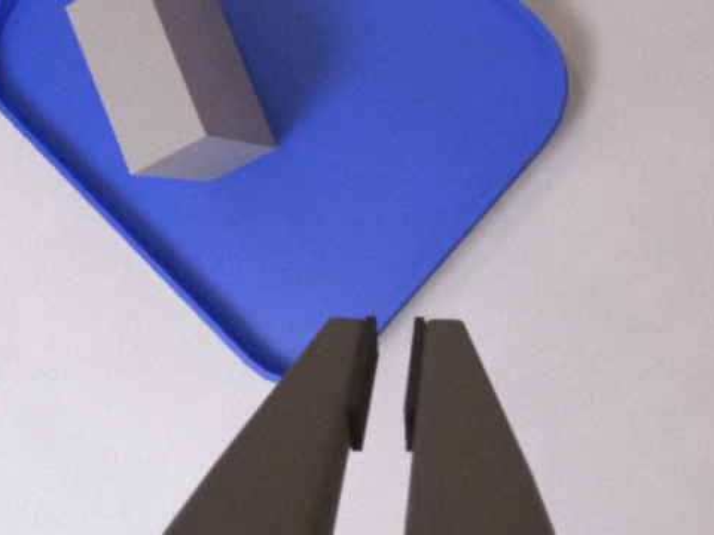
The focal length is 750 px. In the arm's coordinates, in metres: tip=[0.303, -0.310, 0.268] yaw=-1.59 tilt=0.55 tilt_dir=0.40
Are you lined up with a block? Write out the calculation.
Block: pixel (171, 86)
Going straight down, the gripper lands at: (579, 253)
Error right in the picture ~ -0.164 m
Error up in the picture ~ 0.068 m
Picture right, in the arm's axes = (cos(yaw), sin(yaw)) = (cos(-1.59), sin(-1.59)) = (-0.019, -1.000)
Picture up, in the arm's axes = (-sin(yaw), cos(yaw)) = (1.000, -0.019)
Move = error right * picture right + error up * picture up = -0.164 * (-0.019, -1.000) + 0.068 * (1.000, -0.019) = (0.071, 0.163) m
New position = tip + move = (0.303, -0.310) + (0.071, 0.163) = (0.374, -0.147) m
Distance to move = sqrt(0.071**2 + 0.163**2) = 0.178 m
Lined up (within 0.02 m)? 0.178 >= 0.02, so no
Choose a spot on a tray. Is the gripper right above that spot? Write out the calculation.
Tray: pixel (344, 167)
Going straight down, the gripper lands at: (579, 253)
Error right in the picture ~ -0.113 m
Error up in the picture ~ 0.038 m
Picture right, in the arm's axes = (cos(yaw), sin(yaw)) = (cos(-1.59), sin(-1.59)) = (-0.019, -1.000)
Picture up, in the arm's axes = (-sin(yaw), cos(yaw)) = (1.000, -0.019)
Move = error right * picture right + error up * picture up = -0.113 * (-0.019, -1.000) + 0.038 * (1.000, -0.019) = (0.040, 0.112) m
New position = tip + move = (0.303, -0.310) + (0.040, 0.112) = (0.343, -0.198) m
Distance to move = sqrt(0.040**2 + 0.112**2) = 0.119 m
Lined up (within 0.02 m)? 0.119 >= 0.02, so no
